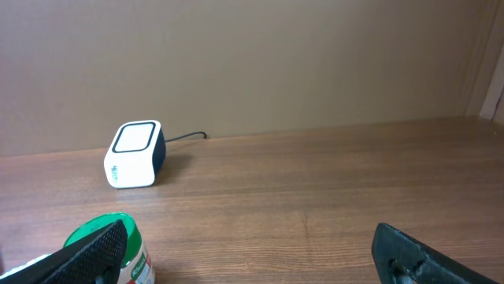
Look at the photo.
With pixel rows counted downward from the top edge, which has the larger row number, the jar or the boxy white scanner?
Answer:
the jar
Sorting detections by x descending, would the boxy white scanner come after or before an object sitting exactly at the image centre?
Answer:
after
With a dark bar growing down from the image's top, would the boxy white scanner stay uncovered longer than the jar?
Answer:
no
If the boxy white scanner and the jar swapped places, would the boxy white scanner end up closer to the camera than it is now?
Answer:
yes
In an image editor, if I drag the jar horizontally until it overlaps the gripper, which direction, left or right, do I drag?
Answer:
right
